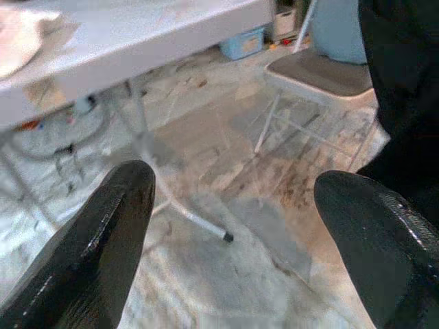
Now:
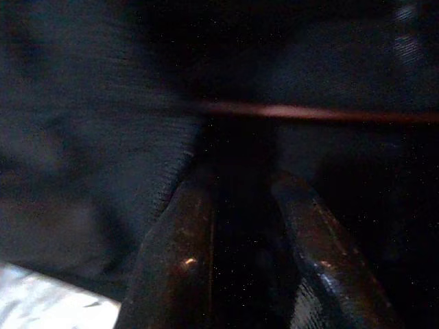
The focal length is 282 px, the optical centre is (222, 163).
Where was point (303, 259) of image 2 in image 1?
on the gripper
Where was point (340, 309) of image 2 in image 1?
on the gripper
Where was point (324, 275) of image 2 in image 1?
on the gripper
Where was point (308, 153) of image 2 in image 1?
out of view
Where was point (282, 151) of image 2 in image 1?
out of view
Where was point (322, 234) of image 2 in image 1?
on the gripper
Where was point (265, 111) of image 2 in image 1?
out of view
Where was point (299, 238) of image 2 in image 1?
on the gripper
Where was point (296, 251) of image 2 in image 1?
on the gripper
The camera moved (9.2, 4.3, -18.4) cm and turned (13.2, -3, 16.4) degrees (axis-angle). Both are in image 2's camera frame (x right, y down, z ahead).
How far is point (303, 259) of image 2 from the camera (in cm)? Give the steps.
Match in image 1: it moves with the camera, so can't triangulate
Estimated depth: about 6.0 cm
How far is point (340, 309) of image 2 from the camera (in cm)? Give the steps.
Match in image 1: it moves with the camera, so can't triangulate
Estimated depth: about 5.2 cm
